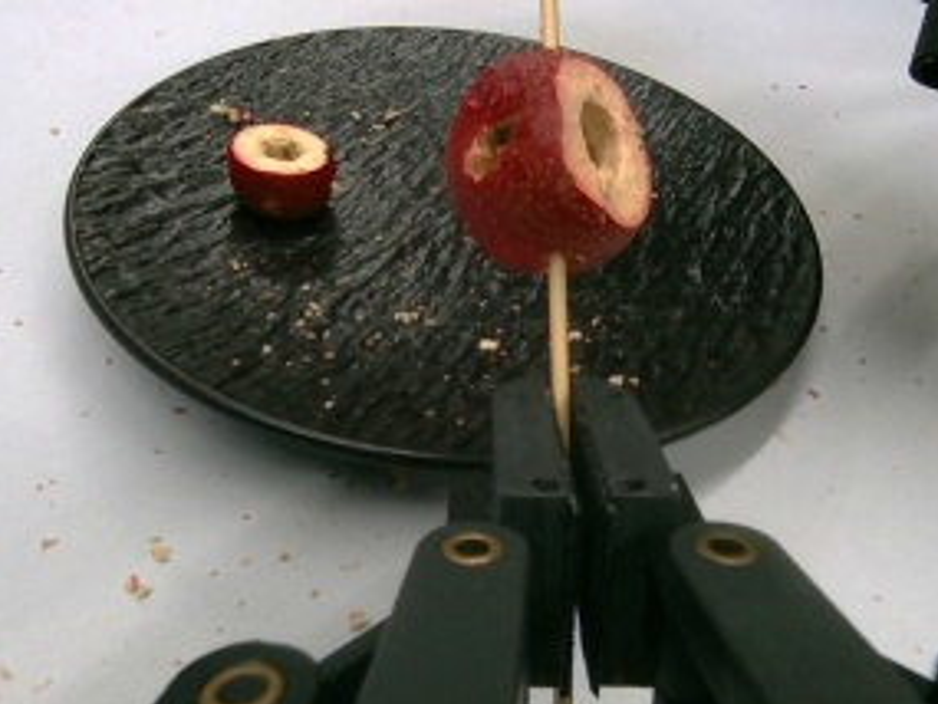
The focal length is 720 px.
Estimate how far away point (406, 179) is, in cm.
22.9
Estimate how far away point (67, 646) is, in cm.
13.0
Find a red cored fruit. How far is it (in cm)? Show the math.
Pixel: (547, 172)
Edge pixels: (547, 50), (547, 264)
Size in the image = 264 - 50 = 214 px
Physical size ~ 2.6 cm
Depth = focal length * physical size / size in the image = 720 * 2.6 / 214 = 8.7 cm
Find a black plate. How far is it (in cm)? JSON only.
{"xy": [317, 320], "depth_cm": 17.6}
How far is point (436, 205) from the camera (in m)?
0.221
